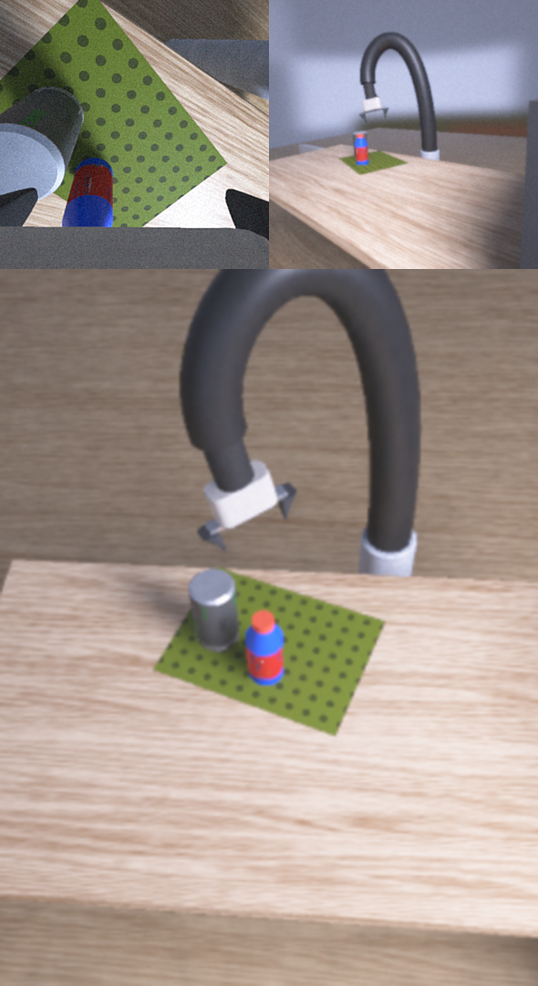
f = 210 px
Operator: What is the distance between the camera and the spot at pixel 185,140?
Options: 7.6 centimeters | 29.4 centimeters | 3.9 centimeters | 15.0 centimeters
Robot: 29.4 centimeters
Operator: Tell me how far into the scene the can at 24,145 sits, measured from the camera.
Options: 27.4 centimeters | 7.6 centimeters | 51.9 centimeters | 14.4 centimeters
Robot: 14.4 centimeters
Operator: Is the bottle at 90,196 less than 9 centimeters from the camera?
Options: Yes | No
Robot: No
